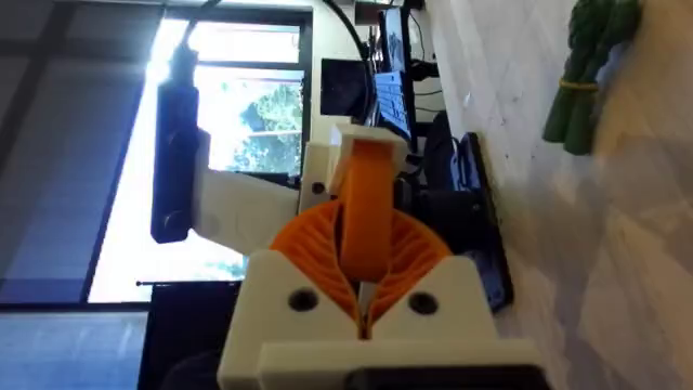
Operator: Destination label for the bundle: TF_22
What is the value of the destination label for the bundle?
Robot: TF_22
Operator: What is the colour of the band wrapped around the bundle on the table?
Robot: Yellowish orange
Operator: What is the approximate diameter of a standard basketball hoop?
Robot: A standard basketball hoop is approximately 46 centimetres in diameter.
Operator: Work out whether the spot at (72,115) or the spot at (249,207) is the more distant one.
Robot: the spot at (72,115)
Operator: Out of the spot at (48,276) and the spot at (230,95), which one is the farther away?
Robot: the spot at (230,95)
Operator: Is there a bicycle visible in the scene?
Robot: No, there is no bicycle visible in the scene.
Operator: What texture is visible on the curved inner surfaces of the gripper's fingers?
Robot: Raised ridges
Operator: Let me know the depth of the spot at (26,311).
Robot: approximately 217 cm
